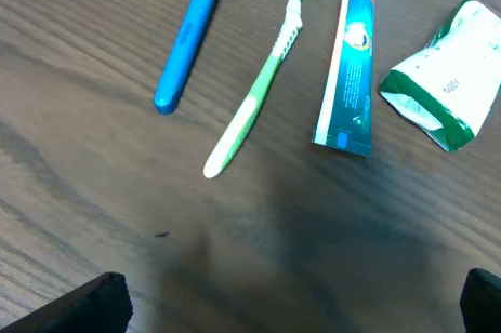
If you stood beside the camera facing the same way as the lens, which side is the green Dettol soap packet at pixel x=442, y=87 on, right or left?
right
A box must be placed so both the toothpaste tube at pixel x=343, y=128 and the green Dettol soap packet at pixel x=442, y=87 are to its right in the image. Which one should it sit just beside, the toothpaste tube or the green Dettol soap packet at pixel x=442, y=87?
the toothpaste tube
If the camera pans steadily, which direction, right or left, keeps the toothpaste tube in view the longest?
right
